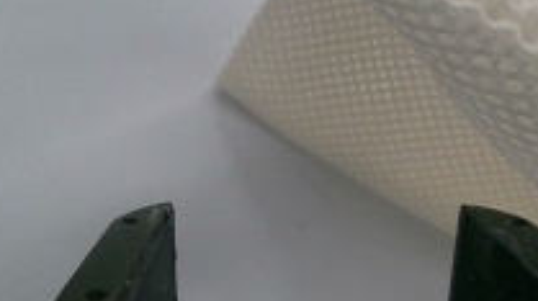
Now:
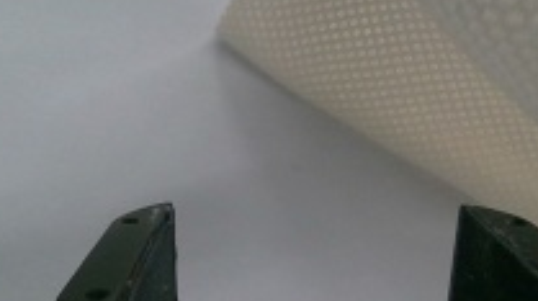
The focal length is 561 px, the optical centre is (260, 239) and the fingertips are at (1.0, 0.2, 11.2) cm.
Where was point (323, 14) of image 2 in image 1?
[328, 67]
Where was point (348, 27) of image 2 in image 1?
[354, 81]
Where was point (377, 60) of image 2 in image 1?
[383, 115]
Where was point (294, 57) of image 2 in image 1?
[298, 110]
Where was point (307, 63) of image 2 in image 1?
[312, 115]
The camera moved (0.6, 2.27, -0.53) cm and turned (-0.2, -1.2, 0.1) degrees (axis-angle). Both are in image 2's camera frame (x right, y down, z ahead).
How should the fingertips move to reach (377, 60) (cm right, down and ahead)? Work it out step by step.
Match in image 1: (383, 115)
Lens distortion: small
Without the rotation = (383, 115) rotated by (0.2, 1.2, -0.1) degrees = (395, 112)
Parallax in y = 112 - 60 = 52 px
Pixels from centre = 112 - 239 = -127 px
Depth = (focal length · move down - pixels from centre · move ahead) / parallax = (561 · 2.27 - (-127) · (-0.53)) / 52 = (1273.47 - 67.31) / 52 = 1206.16 / 52 = 23.2 cm
Right of the camera = (x - centre x) · depth / focal length = (377 - 260) · 23.2 / 561 = 4.8 cm
Down from the camera = (y - centre y) · depth / focal length = (60 - 239) · 23.2 / 561 = -7.4 cm
Offset = (right, down, depth) - fingertips = (4.8, -7.4, 23.2) - (1.0, 0.2, 11.2) = (3.8, -7.6, 12.0) cm
Between the fingers? no
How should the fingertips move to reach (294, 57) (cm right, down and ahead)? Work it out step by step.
Match in image 1: (298, 110)
Lens distortion: small
Without the rotation = (298, 110) rotated by (0.2, 1.2, -0.1) degrees = (310, 108)
Parallax in y = 108 - 57 = 51 px
Pixels from centre = 108 - 239 = -131 px
Depth = (focal length · move down - pixels from centre · move ahead) / parallax = (561 · 2.27 - (-131) · (-0.53)) / 51 = (1273.47 - 69.43) / 51 = 1204.04 / 51 = 23.6 cm
Right of the camera = (x - centre x) · depth / focal length = (294 - 260) · 23.6 / 561 = 1.4 cm
Down from the camera = (y - centre y) · depth / focal length = (57 - 239) · 23.6 / 561 = -7.7 cm
Offset = (right, down, depth) - fingertips = (1.4, -7.7, 23.6) - (1.0, 0.2, 11.2) = (0.4, -7.9, 12.4) cm
Between the fingers? no
